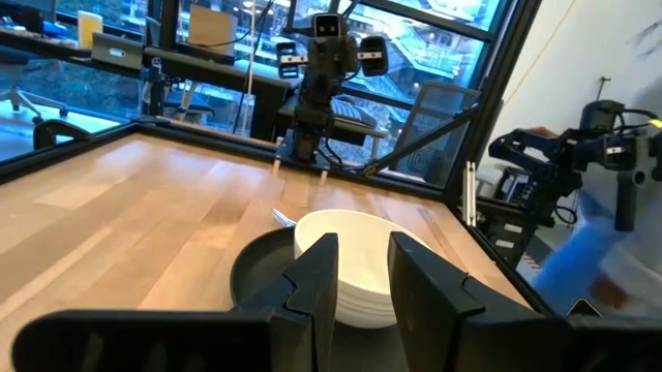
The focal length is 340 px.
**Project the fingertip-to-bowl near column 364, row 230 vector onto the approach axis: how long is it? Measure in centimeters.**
25.4 centimetres forward.

